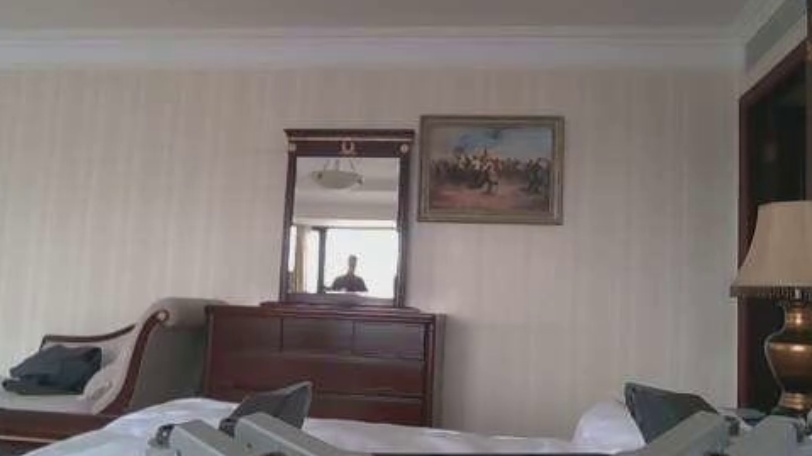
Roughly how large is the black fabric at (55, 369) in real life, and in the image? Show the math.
Real size ~ 42.7 cm
Edges: (12, 369), (99, 369)
Apparent size = 99 - 12 = 87 px
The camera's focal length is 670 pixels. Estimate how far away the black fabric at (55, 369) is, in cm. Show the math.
Distance from the camera = focal length * real size / apparent size = 670 * 42.7 / 87 = 328.8 cm
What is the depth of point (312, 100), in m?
3.871
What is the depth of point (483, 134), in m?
3.736
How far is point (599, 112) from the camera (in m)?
3.690
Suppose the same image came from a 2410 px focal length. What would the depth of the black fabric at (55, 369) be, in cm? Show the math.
Distance from the camera = focal length * real size / apparent size = 2410 * 42.7 / 87 = 1182.8 cm
